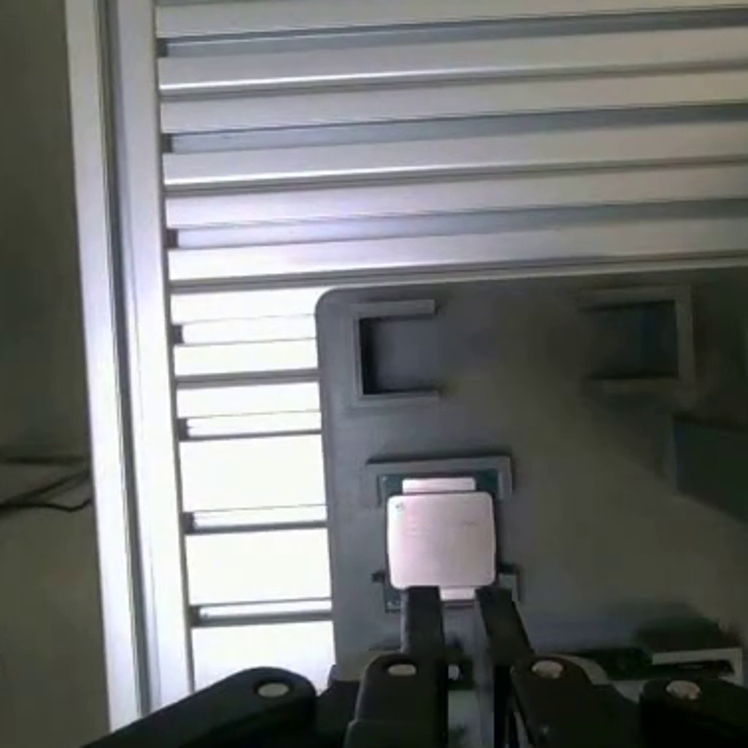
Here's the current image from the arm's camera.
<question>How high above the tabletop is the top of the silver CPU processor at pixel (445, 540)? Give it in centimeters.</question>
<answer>2.0</answer>
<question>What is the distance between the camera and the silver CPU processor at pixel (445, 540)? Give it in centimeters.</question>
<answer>30.2</answer>
